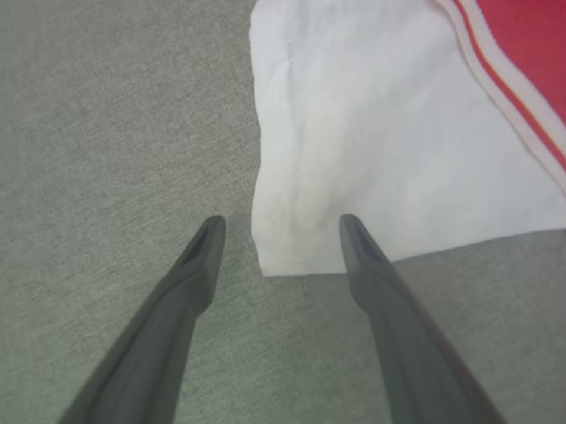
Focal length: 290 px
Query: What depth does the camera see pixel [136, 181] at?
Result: 136 mm
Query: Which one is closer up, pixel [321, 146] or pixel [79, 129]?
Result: pixel [321, 146]
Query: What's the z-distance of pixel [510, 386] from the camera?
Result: 108 mm
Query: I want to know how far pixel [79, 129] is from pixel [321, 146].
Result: 124 mm
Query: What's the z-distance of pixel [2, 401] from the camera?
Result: 138 mm
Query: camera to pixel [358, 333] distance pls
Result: 115 mm
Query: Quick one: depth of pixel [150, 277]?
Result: 130 mm
